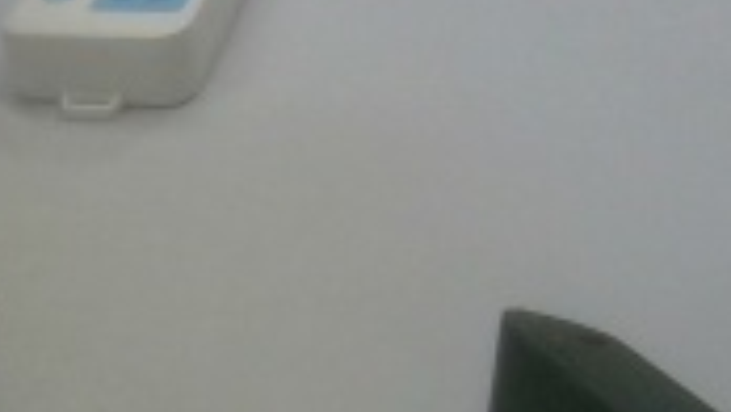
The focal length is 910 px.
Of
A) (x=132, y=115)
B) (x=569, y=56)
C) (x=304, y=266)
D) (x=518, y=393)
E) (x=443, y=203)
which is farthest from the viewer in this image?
(x=569, y=56)

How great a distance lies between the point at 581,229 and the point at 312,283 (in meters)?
0.07

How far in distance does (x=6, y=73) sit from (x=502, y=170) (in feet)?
0.58

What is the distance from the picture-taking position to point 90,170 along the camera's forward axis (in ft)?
0.92

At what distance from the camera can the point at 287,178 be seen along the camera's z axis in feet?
0.92

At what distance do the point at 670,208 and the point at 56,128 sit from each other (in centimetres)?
18.7

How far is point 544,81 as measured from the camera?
320 mm

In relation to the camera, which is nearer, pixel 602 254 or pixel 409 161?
pixel 602 254

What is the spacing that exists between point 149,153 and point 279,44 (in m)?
0.07

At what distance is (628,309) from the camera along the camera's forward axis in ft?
0.80

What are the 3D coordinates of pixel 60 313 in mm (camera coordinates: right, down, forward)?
(-81, 28, 235)

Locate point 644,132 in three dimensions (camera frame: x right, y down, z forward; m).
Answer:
(0.080, -0.021, 0.300)

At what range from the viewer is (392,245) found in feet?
0.85

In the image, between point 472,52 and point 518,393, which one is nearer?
point 518,393

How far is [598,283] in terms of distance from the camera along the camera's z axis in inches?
9.90

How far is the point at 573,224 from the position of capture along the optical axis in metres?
0.27

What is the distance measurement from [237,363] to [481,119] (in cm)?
12.2

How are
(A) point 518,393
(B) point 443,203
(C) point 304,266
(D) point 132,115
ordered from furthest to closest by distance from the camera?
(D) point 132,115
(B) point 443,203
(C) point 304,266
(A) point 518,393

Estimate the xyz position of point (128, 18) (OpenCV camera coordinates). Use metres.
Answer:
(-0.077, -0.061, 0.295)

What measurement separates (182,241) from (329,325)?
0.05m

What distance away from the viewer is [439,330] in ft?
0.78

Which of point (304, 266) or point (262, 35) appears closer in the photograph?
point (304, 266)

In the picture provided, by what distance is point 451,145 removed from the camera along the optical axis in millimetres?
294
